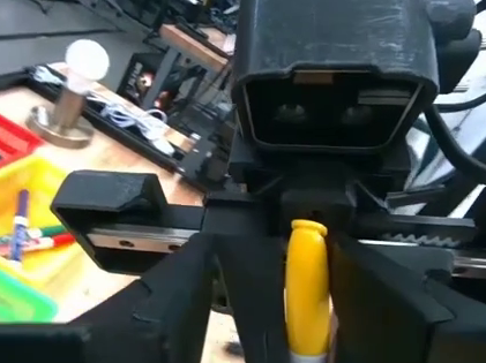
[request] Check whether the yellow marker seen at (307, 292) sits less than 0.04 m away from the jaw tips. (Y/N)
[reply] Y.
